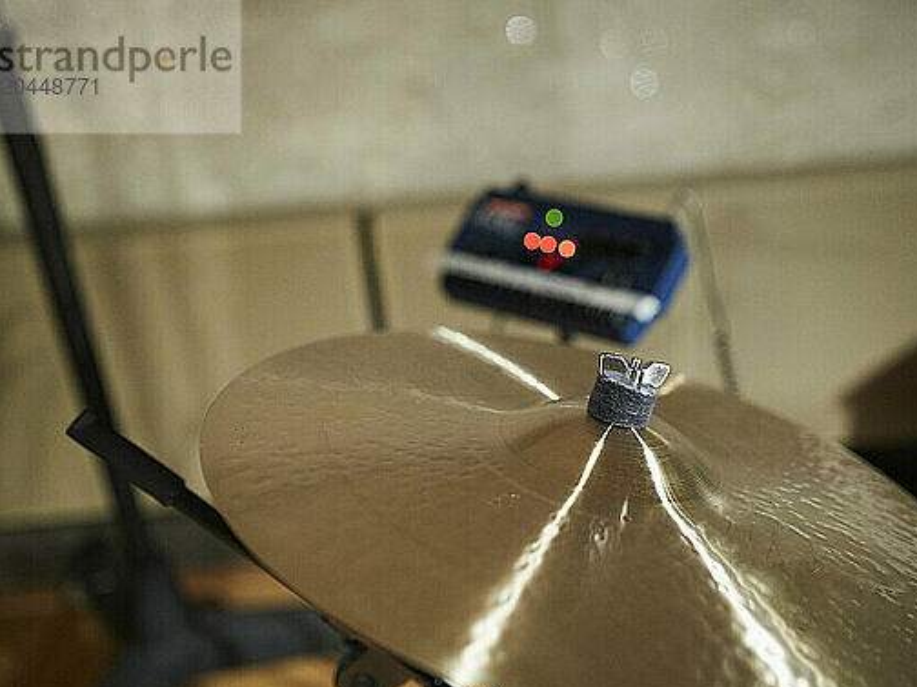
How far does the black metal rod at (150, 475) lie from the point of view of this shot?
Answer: 0.844m
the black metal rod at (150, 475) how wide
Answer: 0.020m
